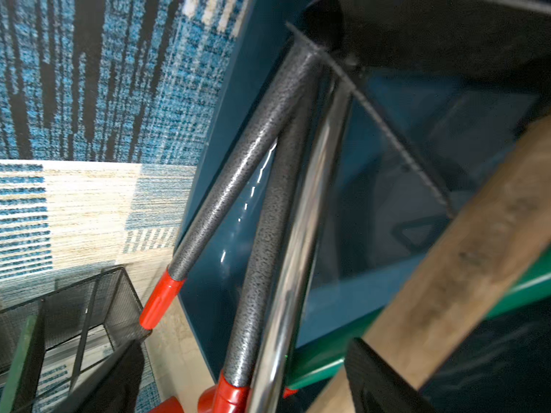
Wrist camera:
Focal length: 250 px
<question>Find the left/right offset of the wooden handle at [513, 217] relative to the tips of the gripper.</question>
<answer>right by 99 mm</answer>
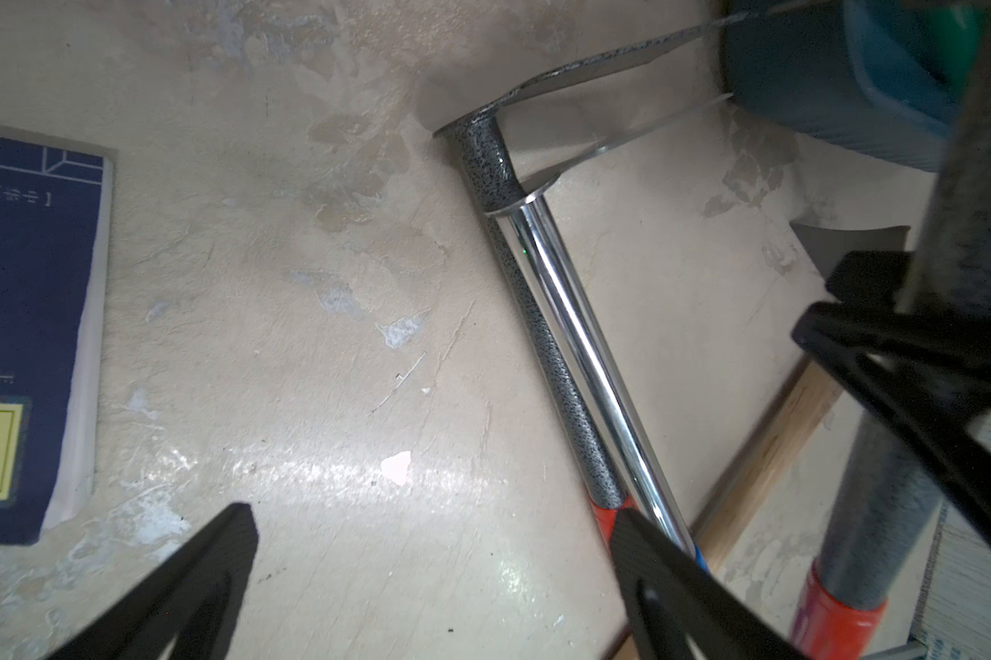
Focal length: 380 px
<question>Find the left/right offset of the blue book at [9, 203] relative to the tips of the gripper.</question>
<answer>left by 149 mm</answer>
